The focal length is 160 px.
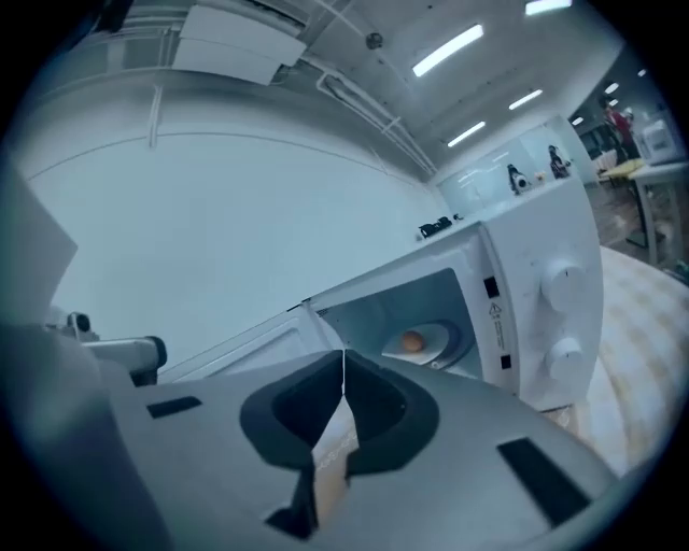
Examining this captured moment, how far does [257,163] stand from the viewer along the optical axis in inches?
31.28

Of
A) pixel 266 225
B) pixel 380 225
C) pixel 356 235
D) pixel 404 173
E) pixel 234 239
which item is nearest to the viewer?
pixel 234 239

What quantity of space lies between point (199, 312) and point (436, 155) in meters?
6.01

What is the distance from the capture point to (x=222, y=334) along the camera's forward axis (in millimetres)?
471

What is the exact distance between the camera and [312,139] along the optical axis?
1.28 meters

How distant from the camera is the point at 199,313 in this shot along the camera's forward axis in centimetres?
43.8

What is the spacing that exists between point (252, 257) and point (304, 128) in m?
1.51

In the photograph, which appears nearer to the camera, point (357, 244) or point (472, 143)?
point (357, 244)

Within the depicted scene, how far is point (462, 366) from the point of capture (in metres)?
0.22

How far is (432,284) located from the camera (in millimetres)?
408

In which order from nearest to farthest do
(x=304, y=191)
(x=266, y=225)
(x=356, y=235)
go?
(x=266, y=225), (x=304, y=191), (x=356, y=235)

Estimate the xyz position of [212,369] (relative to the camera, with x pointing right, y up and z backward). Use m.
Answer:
(-0.217, -0.158, -0.201)

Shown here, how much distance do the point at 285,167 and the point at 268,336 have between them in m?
1.08

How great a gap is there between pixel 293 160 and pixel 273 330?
1.19m

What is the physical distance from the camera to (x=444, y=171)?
3957mm

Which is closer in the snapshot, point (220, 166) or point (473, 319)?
point (473, 319)

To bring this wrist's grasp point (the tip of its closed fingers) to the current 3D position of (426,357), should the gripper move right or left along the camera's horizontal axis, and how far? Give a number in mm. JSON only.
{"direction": "right", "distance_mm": 166}

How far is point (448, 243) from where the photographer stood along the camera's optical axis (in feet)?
0.50

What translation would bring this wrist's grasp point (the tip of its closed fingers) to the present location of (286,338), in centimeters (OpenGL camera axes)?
(-10.9, -7.7, -19.8)

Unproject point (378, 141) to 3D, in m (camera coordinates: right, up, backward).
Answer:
(0.707, 2.767, -2.809)

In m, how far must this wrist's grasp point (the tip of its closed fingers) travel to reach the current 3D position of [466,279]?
0.15

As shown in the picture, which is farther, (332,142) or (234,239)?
(332,142)

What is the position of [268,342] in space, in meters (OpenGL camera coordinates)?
(-0.142, -0.129, -0.275)

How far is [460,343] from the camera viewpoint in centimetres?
27.0

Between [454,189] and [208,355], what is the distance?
5.78m

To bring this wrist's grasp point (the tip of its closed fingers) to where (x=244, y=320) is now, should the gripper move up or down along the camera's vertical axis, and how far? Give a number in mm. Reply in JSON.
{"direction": "down", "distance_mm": 120}

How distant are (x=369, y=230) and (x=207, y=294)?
1161mm
